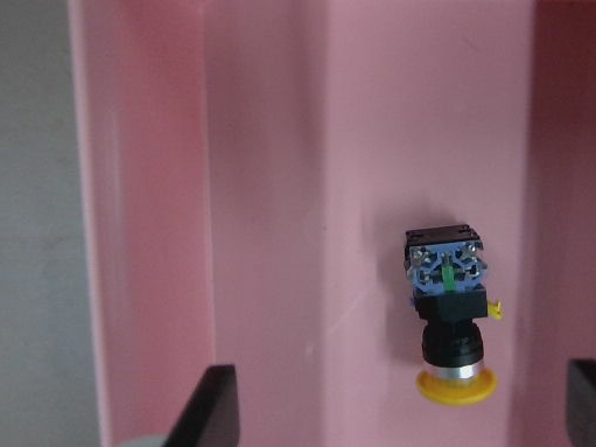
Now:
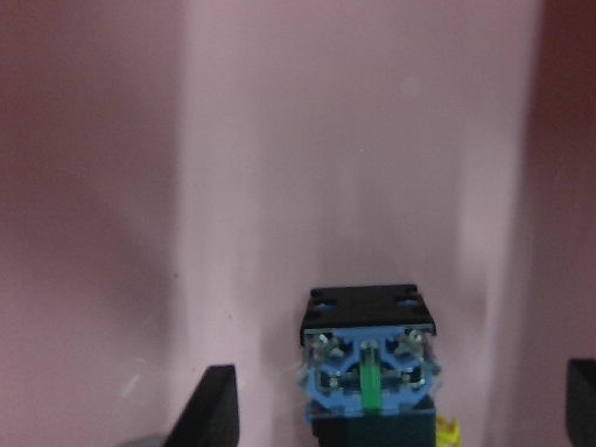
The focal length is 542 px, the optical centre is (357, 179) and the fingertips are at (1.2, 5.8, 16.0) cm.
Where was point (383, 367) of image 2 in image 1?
[454, 266]
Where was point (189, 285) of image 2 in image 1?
[333, 234]
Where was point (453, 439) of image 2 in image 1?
[497, 309]
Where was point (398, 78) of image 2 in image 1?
[451, 103]
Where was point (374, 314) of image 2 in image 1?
[447, 237]
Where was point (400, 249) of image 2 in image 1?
[457, 204]
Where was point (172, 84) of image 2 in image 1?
[320, 119]
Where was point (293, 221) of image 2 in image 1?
[393, 192]
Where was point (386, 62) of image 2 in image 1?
[444, 94]
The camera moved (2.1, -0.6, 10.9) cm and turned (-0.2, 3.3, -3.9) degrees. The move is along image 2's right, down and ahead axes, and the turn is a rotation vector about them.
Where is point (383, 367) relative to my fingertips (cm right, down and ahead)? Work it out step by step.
In image 1: (454, 266)
Lens distortion: small
Corrected for the turn = (454, 266) rotated by (0.2, -3.3, 3.9) degrees = (416, 269)
Parallax in y = 269 - 367 = -98 px
Pixels from centre = 269 - 179 = 90 px
Depth = (focal length * move down - pixels from centre * move ahead) / parallax = (542 * (-0.6) - 90 * 10.9) / (-98) = (-325.2 - 981) / (-98) = -1306.2 / (-98) = 13.3 cm
Right of the camera = (x - centre x) * depth / focal length = (383 - 357) * 13.3 / 542 = 0.6 cm
Down from the camera = (y - centre y) * depth / focal length = (367 - 179) * 13.3 / 542 = 4.6 cm
Offset = (right, down, depth) - fingertips = (0.6, 4.6, 13.3) - (1.2, 5.8, 16.0) = (-0.6, -1.2, -2.7) cm
Would closing now pinch that exact spot? maybe
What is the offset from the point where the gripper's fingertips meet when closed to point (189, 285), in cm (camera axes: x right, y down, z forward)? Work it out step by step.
In image 1: (333, 234)
Lens distortion: small
Corrected for the turn = (333, 234) rotated by (0.2, -3.3, 3.9) degrees = (298, 229)
Parallax in x = 298 - 189 = 109 px
Pixels from centre = 298 - 357 = -59 px
Depth = (focal length * move right - pixels from centre * move ahead) / parallax = (542 * 2.1 - (-59) * 10.9) / 109 = (1138.2 - (-643.1)) / 109 = 1781.3 / 109 = 16.3 cm
Right of the camera = (x - centre x) * depth / focal length = (189 - 357) * 16.3 / 542 = -5.1 cm
Down from the camera = (y - centre y) * depth / focal length = (285 - 179) * 16.3 / 542 = 3.2 cm
Offset = (right, down, depth) - fingertips = (-5.1, 3.2, 16.3) - (1.2, 5.8, 16.0) = (-6.3, -2.6, 0.3) cm
Would closing now pinch that exact spot? no
